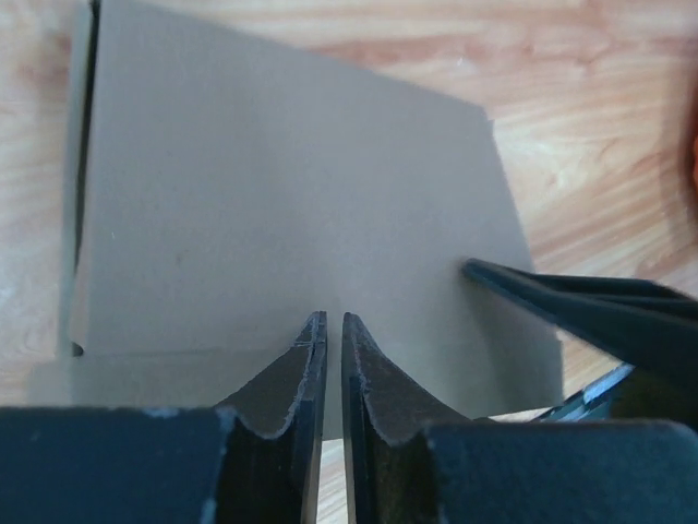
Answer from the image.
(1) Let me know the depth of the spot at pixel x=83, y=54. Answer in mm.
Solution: 188
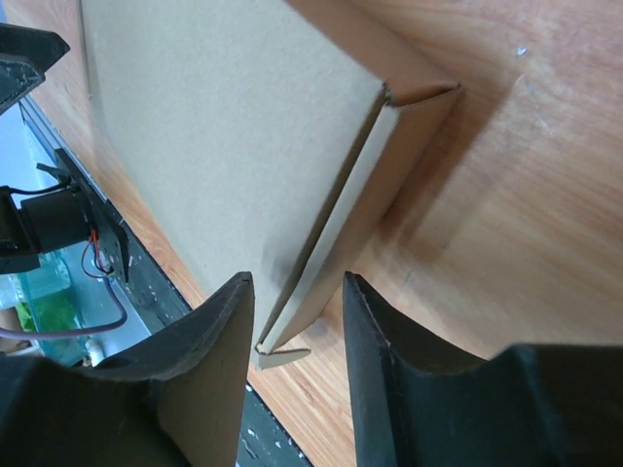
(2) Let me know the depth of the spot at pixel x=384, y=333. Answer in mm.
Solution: 88
